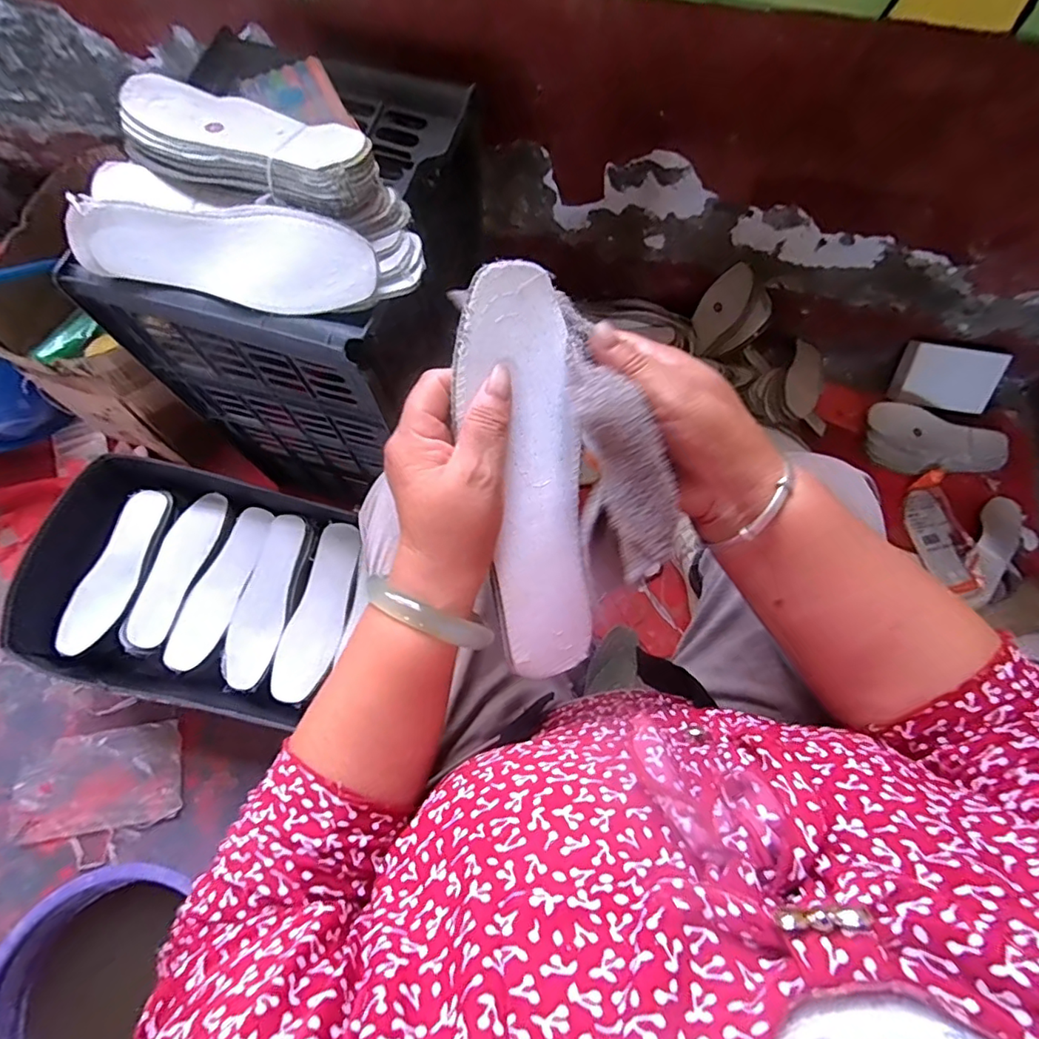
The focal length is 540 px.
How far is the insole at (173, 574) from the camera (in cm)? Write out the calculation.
Edges: (216, 493), (130, 652)
Actual span ≈ 25.0 cm
Apparent span = sqrt((216 - 130)^2 + (652 - 493)^2) = 181 px
Distance from the camera = focal length * actual span / apparent span = 540 * 25.0 / 181 = 74.6 cm
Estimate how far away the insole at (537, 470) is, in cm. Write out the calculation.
Edges: (495, 261), (544, 679)
Actual span ≈ 23.4 cm
Apparent span = sqrt((544 - 495)^2 + (679 - 261)^2) = 421 px
Distance from the camera = focal length * actual span / apparent span = 540 * 23.4 / 421 = 30.0 cm
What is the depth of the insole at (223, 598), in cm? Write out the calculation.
Edges: (257, 508), (178, 671)
Actual span ≈ 24.9 cm
Apparent span = sqrt((257 - 178)^2 + (671 - 508)^2) = 181 px
Distance from the camera = focal length * actual span / apparent span = 540 * 24.9 / 181 = 74.3 cm
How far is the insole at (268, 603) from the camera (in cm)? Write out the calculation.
Edges: (298, 516), (231, 688)
Actual span ≈ 24.8 cm
Apparent span = sqrt((298 - 231)^2 + (688 - 516)^2) = 185 px
Distance from the camera = focal length * actual span / apparent span = 540 * 24.8 / 185 = 72.4 cm
